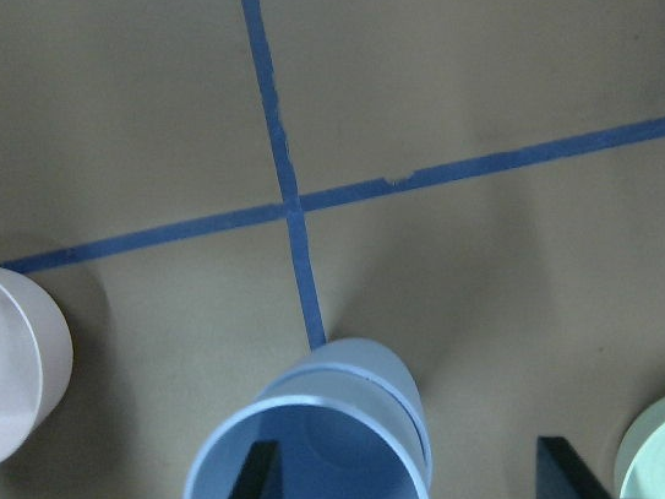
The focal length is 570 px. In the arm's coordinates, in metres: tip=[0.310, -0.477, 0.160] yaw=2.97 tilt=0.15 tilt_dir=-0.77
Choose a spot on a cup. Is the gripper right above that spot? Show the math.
Cup: at (21, 340)
Going straight down, the gripper lands at: (416, 395)
Error right in the image: about -0.241 m
Error up in the image: about 0.008 m
Image right, in the arm's axes = (cos(yaw), sin(yaw)) = (cos(2.97), sin(2.97)) = (-0.985, 0.171)
Image up, in the arm's axes = (-sin(yaw), cos(yaw)) = (-0.171, -0.985)
Move = error right * image right + error up * image up = -0.241 * (-0.985, 0.171) + 0.008 * (-0.171, -0.985) = (0.236, -0.049) m
New position = tip + move = (0.310, -0.477) + (0.236, -0.049) = (0.546, -0.526) m
Distance to move = sqrt(0.236^2 + (-0.049)^2) = 0.241 m
Lined up (within 0.02 m)? 0.241 >= 0.02, so no
